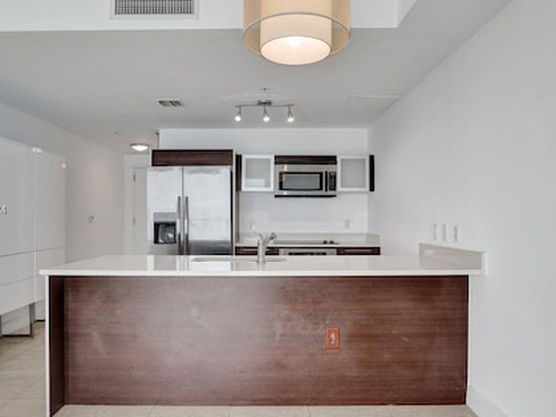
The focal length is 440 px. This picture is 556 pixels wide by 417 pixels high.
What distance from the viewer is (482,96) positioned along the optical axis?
8.74 feet

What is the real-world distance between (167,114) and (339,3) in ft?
11.3

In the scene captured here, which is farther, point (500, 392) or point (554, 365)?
point (500, 392)

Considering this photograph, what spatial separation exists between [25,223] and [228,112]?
227 cm

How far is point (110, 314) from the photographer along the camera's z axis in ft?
9.20

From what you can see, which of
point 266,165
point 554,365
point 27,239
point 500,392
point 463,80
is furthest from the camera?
point 266,165

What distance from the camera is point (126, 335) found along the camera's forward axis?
9.19 feet

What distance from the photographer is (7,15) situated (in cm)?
257

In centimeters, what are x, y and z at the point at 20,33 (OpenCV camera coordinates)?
(-155, -105, 264)

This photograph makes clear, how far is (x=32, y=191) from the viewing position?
4102 millimetres

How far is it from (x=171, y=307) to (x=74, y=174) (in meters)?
3.94

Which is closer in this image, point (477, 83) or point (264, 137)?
point (477, 83)

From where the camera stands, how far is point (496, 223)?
2.49 m

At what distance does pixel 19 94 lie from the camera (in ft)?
13.2

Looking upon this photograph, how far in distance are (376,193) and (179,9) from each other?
3.36 metres

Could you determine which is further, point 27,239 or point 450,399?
point 27,239

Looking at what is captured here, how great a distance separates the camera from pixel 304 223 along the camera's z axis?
226 inches

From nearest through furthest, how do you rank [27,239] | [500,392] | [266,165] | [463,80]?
[500,392]
[463,80]
[27,239]
[266,165]

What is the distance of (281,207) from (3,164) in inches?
124

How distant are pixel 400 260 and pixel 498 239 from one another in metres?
0.78

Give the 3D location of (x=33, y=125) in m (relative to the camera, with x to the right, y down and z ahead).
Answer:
(-2.73, -0.93, 4.90)

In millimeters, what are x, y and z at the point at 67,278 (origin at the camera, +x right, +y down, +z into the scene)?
(-1353, 446, 2812)

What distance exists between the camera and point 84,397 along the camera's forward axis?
2.79 metres
